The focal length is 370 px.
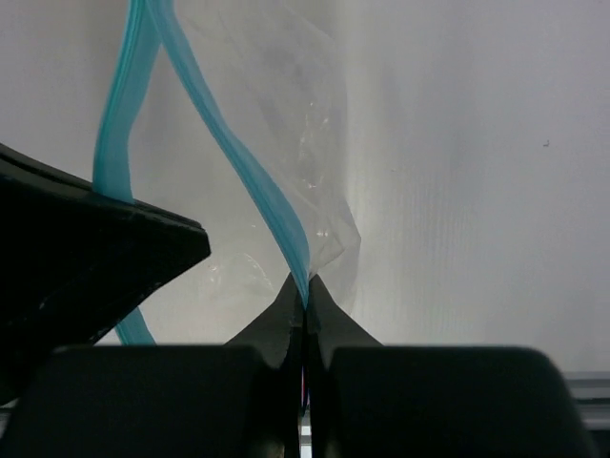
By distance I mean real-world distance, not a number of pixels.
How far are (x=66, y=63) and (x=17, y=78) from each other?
41 millimetres

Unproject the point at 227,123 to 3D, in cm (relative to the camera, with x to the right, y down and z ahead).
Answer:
(-6.4, -8.5, 29.0)

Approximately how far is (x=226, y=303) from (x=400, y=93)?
21.5cm

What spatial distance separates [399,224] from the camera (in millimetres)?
295

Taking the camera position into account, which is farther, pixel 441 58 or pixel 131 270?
pixel 441 58

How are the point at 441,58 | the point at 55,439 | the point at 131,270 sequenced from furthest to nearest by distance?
the point at 441,58
the point at 131,270
the point at 55,439

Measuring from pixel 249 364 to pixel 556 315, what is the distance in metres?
0.343

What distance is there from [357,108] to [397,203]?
7.9 centimetres

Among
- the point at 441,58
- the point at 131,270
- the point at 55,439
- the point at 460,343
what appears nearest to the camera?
the point at 55,439

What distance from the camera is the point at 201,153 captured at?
291 millimetres

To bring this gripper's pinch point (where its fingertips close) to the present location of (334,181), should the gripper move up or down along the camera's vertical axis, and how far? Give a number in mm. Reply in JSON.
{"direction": "up", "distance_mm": 59}

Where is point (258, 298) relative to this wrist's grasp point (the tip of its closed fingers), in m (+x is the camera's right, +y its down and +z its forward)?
(-0.039, 0.034, 0.157)

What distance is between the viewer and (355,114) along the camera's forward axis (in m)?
0.284

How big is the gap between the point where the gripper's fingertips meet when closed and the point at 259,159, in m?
0.168

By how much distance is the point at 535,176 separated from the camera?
287mm

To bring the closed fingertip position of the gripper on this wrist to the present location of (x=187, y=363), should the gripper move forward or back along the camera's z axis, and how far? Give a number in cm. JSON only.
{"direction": "back", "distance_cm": 11.6}

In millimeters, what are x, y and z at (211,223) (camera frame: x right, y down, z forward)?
(-78, -7, 298)

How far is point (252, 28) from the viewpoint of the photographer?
276 mm

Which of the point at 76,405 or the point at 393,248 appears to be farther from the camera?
the point at 393,248

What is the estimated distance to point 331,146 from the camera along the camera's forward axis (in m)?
0.287

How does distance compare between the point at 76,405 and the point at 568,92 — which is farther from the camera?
the point at 568,92

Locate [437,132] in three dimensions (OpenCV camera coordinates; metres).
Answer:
(0.098, -0.077, 0.284)

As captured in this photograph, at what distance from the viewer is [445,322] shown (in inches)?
12.03

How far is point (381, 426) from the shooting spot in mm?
30

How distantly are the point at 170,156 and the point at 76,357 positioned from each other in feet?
0.923

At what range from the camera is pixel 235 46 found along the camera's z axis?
0.914 feet
